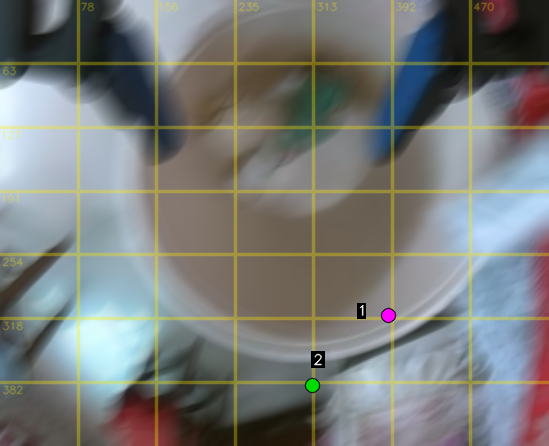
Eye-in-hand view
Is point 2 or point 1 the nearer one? point 1
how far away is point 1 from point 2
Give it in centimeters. 121.1 centimetres
